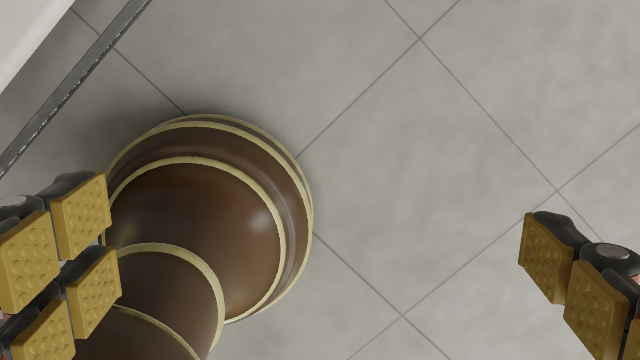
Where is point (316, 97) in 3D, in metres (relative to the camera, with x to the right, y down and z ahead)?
(-0.009, -0.209, 1.295)

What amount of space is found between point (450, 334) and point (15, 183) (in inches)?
50.91

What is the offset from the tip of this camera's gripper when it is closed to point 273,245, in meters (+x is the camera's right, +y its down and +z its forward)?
(-0.106, 0.132, 1.008)

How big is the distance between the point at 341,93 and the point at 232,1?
343 mm

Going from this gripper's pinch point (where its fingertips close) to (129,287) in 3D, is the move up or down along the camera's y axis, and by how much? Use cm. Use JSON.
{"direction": "down", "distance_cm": 14.7}

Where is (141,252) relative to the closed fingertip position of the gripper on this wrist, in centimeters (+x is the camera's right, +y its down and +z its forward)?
(-31.2, 10.9, 73.0)

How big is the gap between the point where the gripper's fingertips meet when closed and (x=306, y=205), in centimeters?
109.2

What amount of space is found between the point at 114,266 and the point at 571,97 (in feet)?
4.380

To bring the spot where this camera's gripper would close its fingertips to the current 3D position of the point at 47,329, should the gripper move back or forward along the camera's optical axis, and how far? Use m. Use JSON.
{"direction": "back", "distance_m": 0.038}

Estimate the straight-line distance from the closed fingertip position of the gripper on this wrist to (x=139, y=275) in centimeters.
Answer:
72.6

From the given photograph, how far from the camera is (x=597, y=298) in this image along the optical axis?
0.122 meters

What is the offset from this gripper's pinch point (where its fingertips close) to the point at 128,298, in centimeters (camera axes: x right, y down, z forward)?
(-28.2, 15.7, 58.8)

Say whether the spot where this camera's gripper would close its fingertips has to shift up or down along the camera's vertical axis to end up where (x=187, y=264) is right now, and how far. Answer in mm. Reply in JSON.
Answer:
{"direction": "down", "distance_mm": 130}

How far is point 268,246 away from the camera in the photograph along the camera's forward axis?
116.6 cm

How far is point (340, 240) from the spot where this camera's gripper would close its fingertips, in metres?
1.261

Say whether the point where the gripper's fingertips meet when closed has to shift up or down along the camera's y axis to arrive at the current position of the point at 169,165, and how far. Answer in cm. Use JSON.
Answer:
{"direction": "up", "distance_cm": 5.0}

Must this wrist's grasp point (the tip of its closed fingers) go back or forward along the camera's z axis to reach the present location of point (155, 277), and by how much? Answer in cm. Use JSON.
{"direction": "forward", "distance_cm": 65.4}

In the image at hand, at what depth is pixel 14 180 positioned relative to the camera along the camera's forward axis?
54.38 inches

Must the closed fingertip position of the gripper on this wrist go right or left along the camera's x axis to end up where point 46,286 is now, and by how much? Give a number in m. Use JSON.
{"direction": "left", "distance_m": 0.075}

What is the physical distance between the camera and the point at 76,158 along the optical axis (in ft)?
4.456
